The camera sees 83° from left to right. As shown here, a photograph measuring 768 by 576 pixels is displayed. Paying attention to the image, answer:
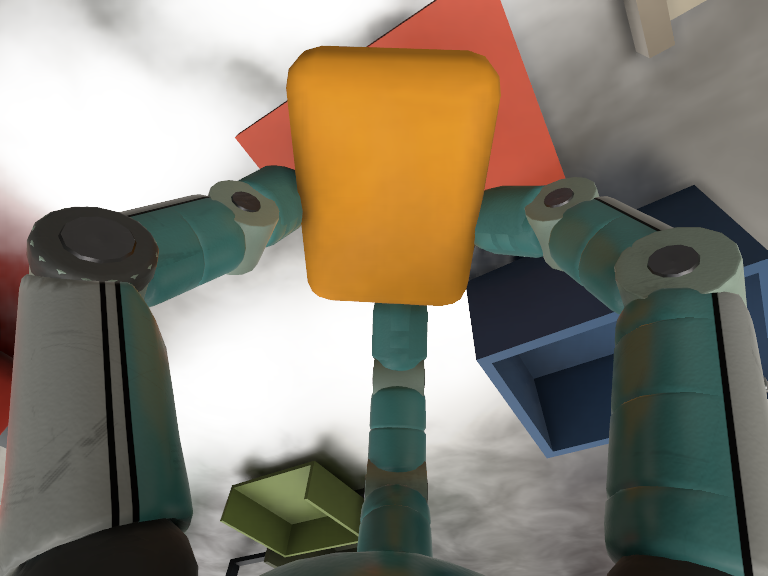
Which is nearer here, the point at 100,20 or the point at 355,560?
the point at 355,560

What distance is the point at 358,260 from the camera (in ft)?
0.396

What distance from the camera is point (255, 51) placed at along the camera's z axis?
0.548 feet

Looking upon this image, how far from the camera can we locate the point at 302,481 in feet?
1.180

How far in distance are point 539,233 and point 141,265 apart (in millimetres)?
83

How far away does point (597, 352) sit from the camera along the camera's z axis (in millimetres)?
250

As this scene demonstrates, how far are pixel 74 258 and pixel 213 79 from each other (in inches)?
5.35

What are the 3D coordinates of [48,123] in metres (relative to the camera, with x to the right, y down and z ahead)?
(-0.147, -0.072, 0.190)

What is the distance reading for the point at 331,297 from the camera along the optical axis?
0.131 m

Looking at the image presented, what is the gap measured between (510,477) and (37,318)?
365 mm

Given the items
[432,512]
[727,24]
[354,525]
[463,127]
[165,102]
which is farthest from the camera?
[432,512]

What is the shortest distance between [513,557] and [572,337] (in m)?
0.336

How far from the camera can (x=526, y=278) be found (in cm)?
20.7

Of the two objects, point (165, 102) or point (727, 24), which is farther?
point (165, 102)

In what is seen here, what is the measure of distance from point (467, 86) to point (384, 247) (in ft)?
0.146

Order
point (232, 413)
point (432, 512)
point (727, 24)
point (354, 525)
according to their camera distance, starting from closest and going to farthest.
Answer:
1. point (727, 24)
2. point (232, 413)
3. point (354, 525)
4. point (432, 512)

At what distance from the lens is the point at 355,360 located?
10.86 inches

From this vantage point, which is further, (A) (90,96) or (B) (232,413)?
(B) (232,413)

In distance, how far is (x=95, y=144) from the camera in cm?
19.5

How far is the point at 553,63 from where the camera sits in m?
0.163

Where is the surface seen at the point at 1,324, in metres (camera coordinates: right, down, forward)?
(-0.242, 0.023, 0.274)

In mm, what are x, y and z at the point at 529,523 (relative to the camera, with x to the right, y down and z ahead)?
(137, 221, 406)

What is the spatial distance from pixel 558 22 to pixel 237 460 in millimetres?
369
